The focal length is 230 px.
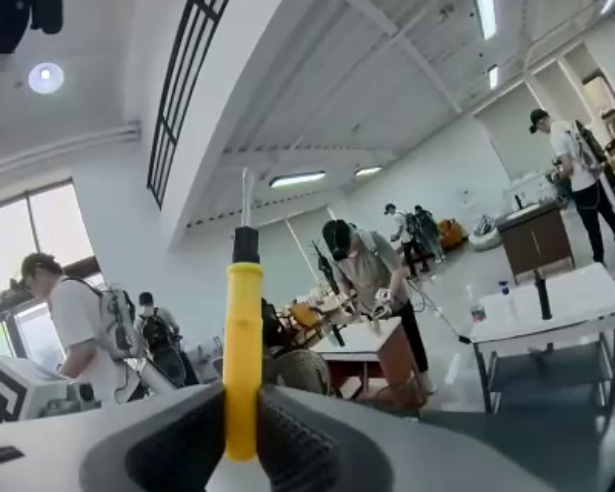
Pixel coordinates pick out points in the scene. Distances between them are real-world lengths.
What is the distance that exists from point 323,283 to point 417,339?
12.474 feet

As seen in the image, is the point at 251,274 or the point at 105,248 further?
the point at 105,248

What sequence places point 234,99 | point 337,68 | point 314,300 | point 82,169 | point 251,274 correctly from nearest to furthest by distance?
1. point 251,274
2. point 234,99
3. point 337,68
4. point 82,169
5. point 314,300

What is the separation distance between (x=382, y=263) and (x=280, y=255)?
348.2 centimetres

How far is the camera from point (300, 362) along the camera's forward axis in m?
1.234

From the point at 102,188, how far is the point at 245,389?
4.381 meters

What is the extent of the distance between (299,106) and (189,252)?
9.210 feet

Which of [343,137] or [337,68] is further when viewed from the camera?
[343,137]

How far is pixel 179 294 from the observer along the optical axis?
3231mm

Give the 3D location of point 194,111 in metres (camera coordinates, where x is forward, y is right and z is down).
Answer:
(1.794, -0.947, -1.253)

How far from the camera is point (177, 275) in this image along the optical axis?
10.917 feet

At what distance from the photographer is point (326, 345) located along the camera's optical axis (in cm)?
174.3

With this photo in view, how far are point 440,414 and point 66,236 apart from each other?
4.920 m

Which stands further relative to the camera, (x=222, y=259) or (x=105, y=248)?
(x=222, y=259)

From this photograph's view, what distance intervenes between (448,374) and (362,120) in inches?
139.77

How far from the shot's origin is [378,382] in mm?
1642

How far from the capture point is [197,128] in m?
1.838

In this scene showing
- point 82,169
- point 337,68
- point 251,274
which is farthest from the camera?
point 82,169

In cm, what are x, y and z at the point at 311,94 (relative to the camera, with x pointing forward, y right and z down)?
(240.2, 10.8, -166.7)

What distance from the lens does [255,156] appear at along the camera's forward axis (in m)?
2.918

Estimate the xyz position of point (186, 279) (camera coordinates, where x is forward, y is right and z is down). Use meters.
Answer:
(3.411, -1.966, 0.524)

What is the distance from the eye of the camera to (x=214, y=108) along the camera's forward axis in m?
1.616

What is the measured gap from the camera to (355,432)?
60 mm
